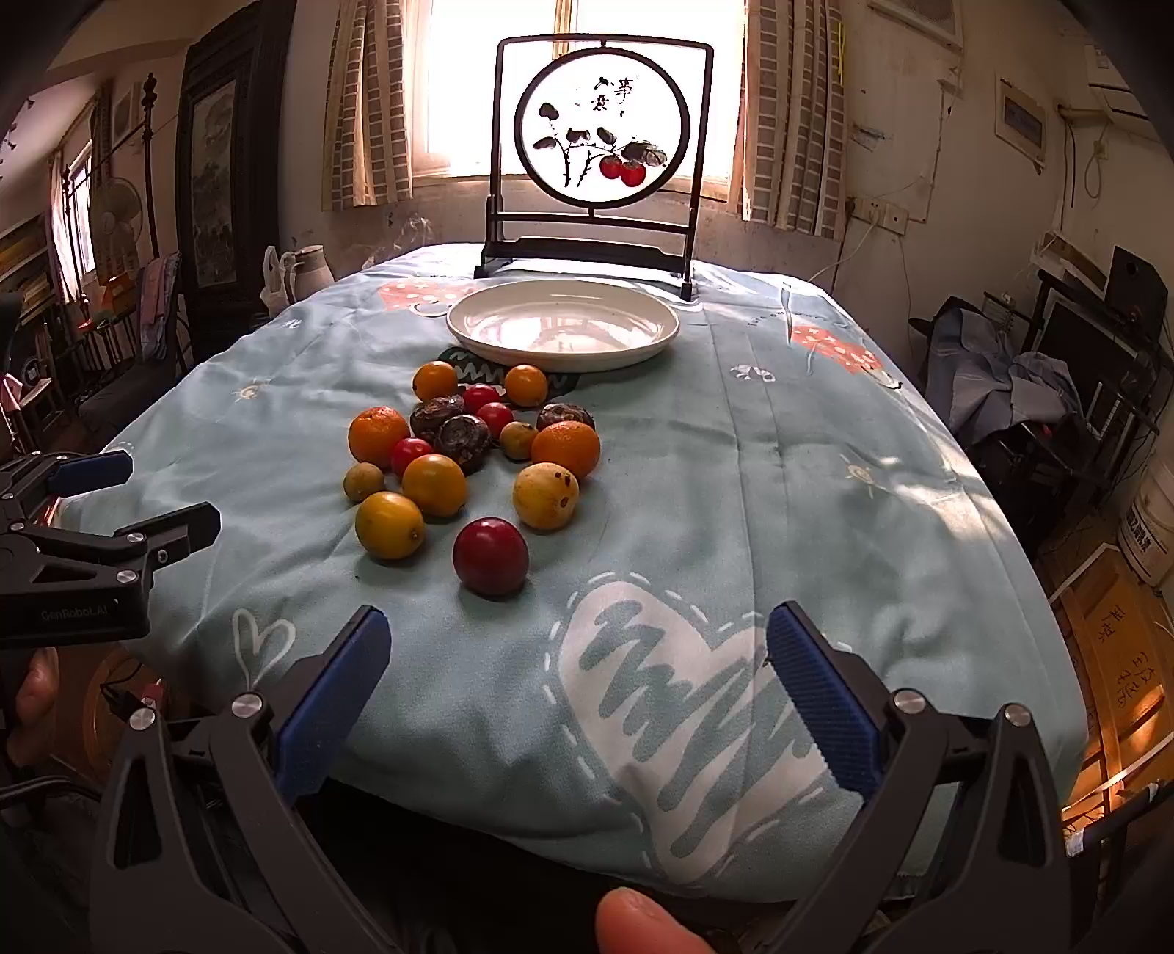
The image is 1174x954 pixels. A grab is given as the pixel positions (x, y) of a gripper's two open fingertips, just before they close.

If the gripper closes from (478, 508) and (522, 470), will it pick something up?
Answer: No

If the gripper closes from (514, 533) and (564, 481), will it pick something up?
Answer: Yes

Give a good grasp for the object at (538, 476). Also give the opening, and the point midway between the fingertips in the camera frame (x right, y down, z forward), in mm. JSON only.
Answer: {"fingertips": [[495, 508], [596, 506]], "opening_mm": 59, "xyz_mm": [-21, 16, 265]}

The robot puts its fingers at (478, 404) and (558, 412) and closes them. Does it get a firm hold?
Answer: No

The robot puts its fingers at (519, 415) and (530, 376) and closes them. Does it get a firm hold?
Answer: No

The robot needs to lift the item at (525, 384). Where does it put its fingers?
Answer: [[484, 389], [569, 397]]

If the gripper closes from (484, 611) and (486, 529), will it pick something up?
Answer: Yes

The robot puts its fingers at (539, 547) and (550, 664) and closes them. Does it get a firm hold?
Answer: No

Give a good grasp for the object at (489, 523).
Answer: [[434, 575], [547, 558]]

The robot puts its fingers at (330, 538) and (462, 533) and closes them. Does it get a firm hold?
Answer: Yes

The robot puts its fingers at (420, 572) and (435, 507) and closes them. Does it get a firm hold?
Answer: No

